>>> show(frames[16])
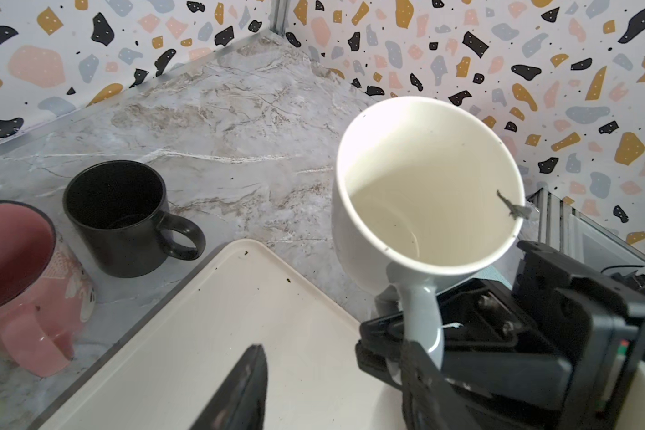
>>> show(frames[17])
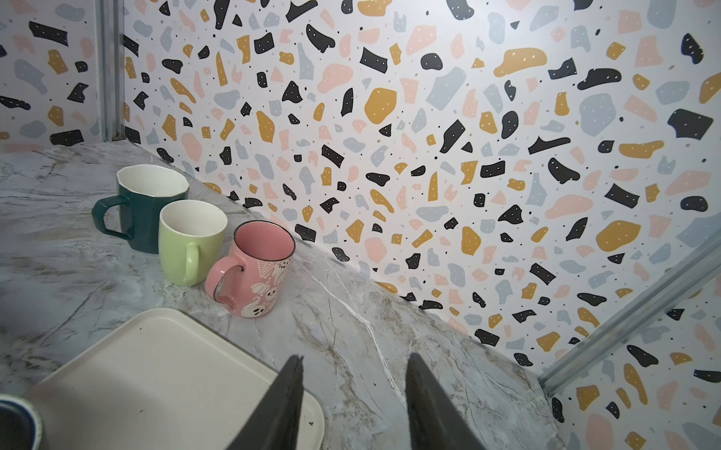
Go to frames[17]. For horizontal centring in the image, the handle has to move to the right.
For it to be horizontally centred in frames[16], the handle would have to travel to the right.
